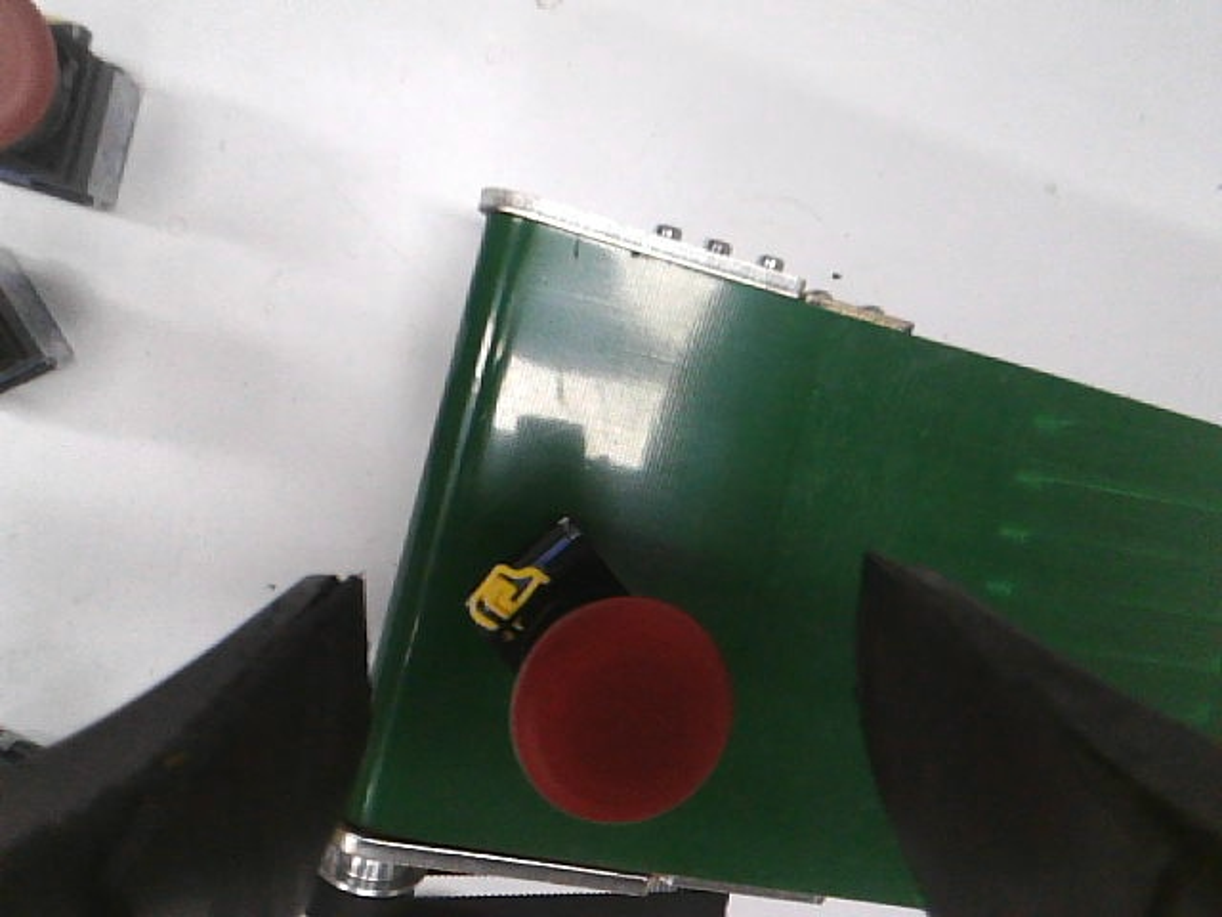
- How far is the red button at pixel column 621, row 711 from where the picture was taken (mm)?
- 167 millimeters
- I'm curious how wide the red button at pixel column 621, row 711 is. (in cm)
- 4.1 centimeters
